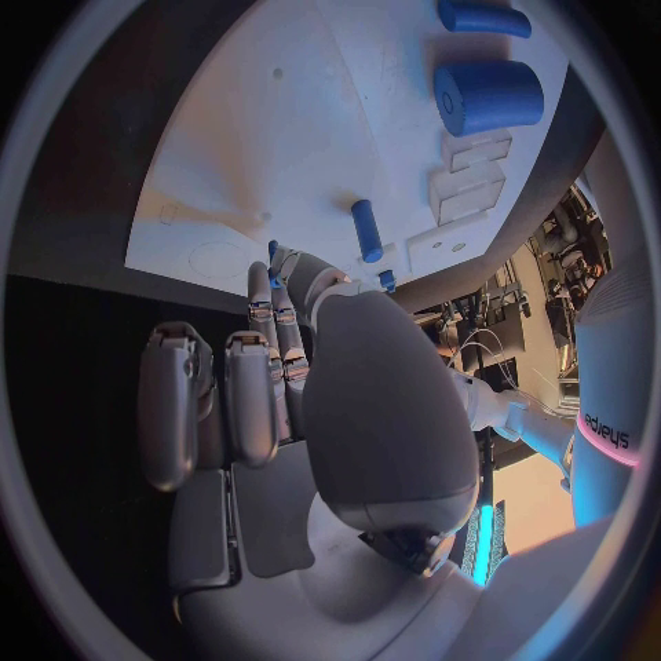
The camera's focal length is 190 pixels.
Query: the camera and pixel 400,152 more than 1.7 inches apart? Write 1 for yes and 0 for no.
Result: 1
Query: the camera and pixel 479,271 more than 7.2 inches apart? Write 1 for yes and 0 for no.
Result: 1
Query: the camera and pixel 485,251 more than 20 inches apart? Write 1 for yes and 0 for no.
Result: 0
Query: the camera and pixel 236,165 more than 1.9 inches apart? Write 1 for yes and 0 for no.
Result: 1
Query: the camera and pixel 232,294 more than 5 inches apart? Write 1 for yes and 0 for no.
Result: 1
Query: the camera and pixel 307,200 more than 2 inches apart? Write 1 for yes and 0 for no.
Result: 1
